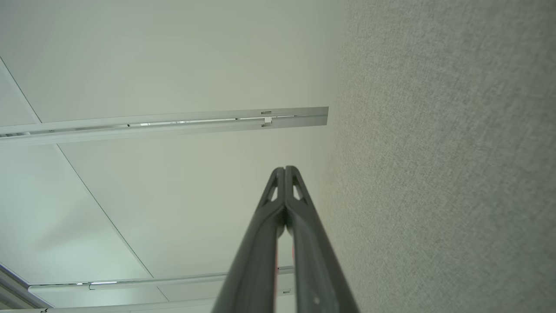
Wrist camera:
* **d_depth(the spot at pixel (x=41, y=256), the spot at pixel (x=413, y=266)):** 85cm
* **the spot at pixel (x=59, y=78) distance from lens:** 64cm
* **the spot at pixel (x=194, y=241) depth estimate:** 111cm
* **dist the spot at pixel (x=41, y=256) to the spot at pixel (x=460, y=74):** 169cm
* **the spot at pixel (x=239, y=53) distance from lens:** 63cm
* **true distance the spot at pixel (x=413, y=266) to the spot at pixel (x=239, y=53):** 65cm
